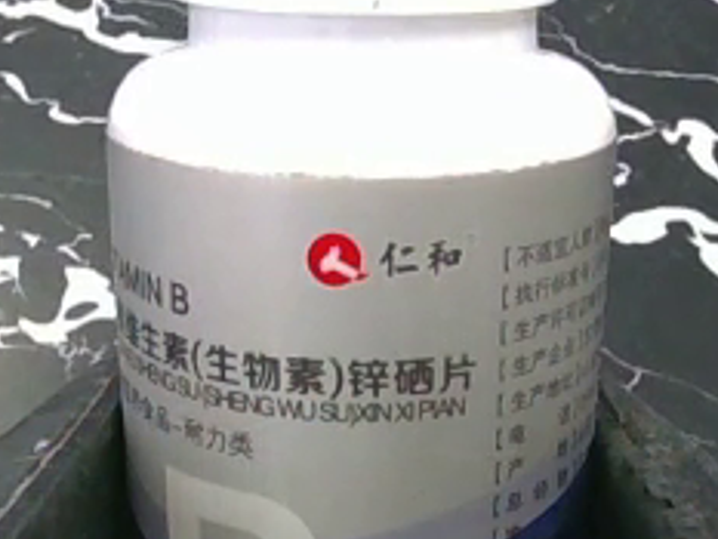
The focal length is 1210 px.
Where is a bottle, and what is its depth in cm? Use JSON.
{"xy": [359, 177], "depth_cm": 9.9}
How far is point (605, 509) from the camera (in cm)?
12.3
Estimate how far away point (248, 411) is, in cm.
10.7
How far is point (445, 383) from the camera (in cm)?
10.6
